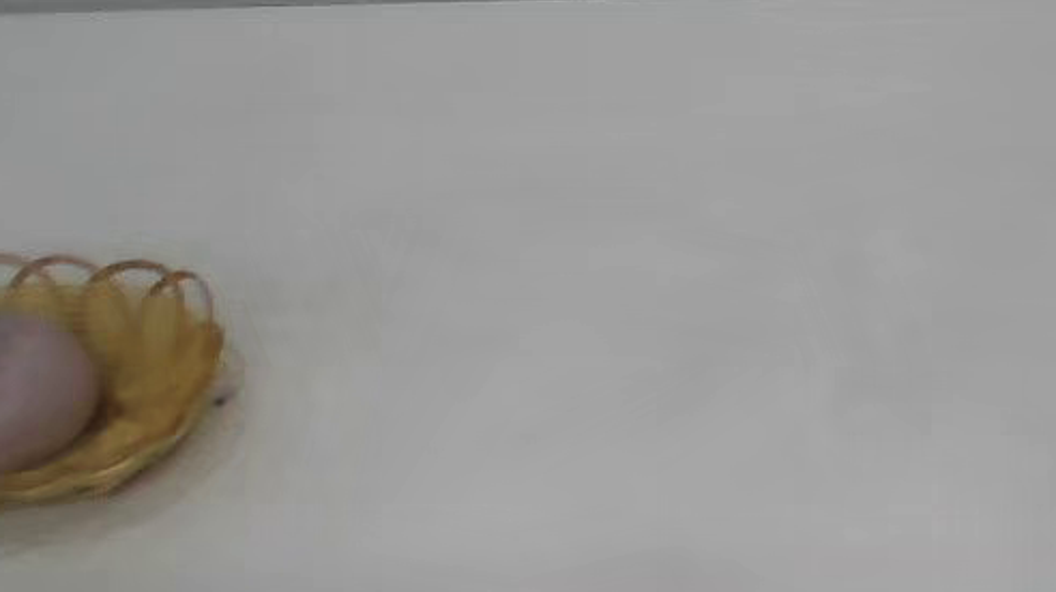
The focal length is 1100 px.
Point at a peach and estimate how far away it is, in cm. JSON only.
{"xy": [18, 391], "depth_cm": 38.9}
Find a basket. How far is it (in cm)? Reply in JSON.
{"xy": [153, 374], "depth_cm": 43.3}
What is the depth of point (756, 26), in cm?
61.8
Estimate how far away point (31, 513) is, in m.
0.407
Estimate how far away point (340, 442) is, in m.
0.427
